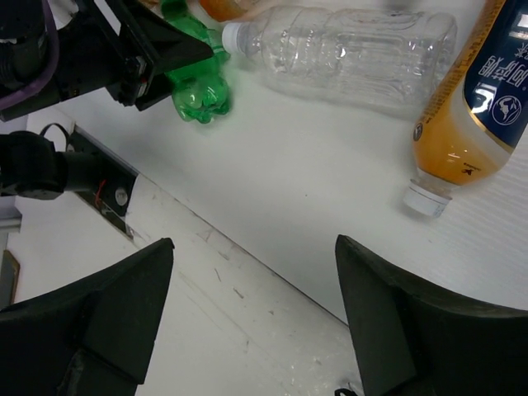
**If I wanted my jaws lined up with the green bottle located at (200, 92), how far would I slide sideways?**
6.3 centimeters left or so.

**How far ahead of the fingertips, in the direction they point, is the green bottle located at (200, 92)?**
About 23.1 centimeters, forward only.

